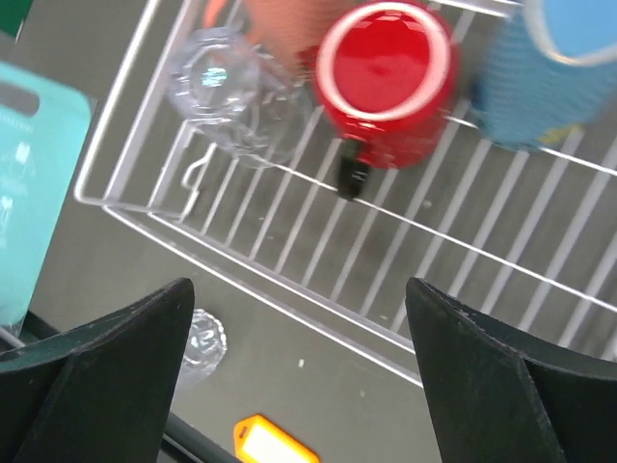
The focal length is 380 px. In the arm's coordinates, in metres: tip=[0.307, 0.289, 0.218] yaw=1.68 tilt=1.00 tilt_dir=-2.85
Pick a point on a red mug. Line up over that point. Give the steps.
Red mug: pixel (387, 58)
Where the gripper would land: (363, 278)
Offset right in the picture ≈ 0.033 m
Offset up in the picture ≈ 0.127 m
Picture right, in the arm's axes = (cos(yaw), sin(yaw)) = (cos(1.68), sin(1.68)) = (-0.109, 0.994)
Picture up, in the arm's axes = (-sin(yaw), cos(yaw)) = (-0.994, -0.109)
Move = offset right × picture right + offset up × picture up = 0.033 × (-0.109, 0.994) + 0.127 × (-0.994, -0.109) = (-0.130, 0.019) m
New position = tip + move = (0.307, 0.289) + (-0.130, 0.019) = (0.177, 0.308) m
Length of the move = √((-0.130)² + 0.019²) = 0.131 m
Already lined up (within 0.02 m)? 0.131 ≥ 0.02, so no
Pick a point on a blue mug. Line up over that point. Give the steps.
Blue mug: pixel (547, 79)
Where the gripper would land: (363, 278)
Offset right in the picture ≈ 0.111 m
Offset up in the picture ≈ 0.101 m
Picture right, in the arm's axes = (cos(yaw), sin(yaw)) = (cos(1.68), sin(1.68)) = (-0.109, 0.994)
Picture up, in the arm's axes = (-sin(yaw), cos(yaw)) = (-0.994, -0.109)
Move = offset right × picture right + offset up × picture up = 0.111 × (-0.109, 0.994) + 0.101 × (-0.994, -0.109) = (-0.112, 0.099) m
New position = tip + move = (0.307, 0.289) + (-0.112, 0.099) = (0.195, 0.388) m
Length of the move = √((-0.112)² + 0.099²) = 0.149 m
Already lined up (within 0.02 m)? 0.149 ≥ 0.02, so no
